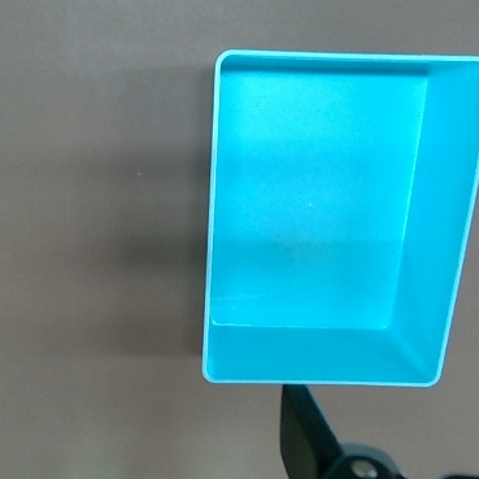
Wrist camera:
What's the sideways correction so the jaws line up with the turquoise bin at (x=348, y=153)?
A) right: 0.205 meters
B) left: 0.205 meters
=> A
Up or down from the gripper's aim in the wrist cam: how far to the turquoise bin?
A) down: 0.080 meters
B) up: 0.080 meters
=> B
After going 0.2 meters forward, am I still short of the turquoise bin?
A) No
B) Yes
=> B
